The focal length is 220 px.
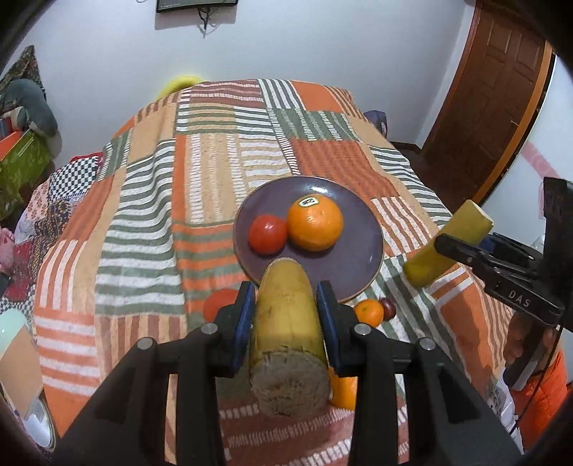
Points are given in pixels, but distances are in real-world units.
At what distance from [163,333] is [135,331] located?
0.111 ft

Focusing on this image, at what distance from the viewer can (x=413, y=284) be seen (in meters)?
0.244

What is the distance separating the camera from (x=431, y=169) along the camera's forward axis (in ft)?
5.858

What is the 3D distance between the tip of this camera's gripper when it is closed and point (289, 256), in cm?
13.7

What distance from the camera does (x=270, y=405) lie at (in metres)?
0.070

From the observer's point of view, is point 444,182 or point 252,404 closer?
point 252,404

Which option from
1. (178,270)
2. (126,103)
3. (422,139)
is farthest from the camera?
(422,139)

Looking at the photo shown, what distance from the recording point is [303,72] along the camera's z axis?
1.077 metres

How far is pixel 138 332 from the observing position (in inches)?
6.92

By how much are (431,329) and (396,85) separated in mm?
1810

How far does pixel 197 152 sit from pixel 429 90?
211.8 centimetres

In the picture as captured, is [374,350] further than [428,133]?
No

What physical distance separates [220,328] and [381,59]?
1.736m

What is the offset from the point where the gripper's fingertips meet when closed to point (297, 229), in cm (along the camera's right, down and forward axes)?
(1.1, -3.7, 11.4)

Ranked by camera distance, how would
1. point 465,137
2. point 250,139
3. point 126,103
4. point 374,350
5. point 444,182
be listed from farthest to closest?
point 444,182 → point 465,137 → point 126,103 → point 250,139 → point 374,350

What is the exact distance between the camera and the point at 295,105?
0.488 meters

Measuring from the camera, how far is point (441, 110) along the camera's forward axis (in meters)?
1.475

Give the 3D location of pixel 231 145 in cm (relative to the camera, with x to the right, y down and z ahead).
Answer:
(-10.1, -15.4, 36.4)

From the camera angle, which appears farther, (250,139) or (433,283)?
(250,139)

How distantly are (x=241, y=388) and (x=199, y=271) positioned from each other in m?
0.134

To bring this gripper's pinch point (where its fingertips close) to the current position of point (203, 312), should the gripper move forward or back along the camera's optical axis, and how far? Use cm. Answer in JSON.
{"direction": "forward", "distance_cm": 6.1}

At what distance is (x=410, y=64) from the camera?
114.1cm

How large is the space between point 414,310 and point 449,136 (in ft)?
6.833

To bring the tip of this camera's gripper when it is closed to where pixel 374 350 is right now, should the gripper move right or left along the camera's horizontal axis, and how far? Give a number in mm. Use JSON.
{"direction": "right", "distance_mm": 31}

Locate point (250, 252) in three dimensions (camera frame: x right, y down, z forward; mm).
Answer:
(-43, 25, 255)

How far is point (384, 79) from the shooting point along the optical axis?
1232 millimetres

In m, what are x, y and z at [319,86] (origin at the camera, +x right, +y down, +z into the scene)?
(0.099, -0.449, 0.574)
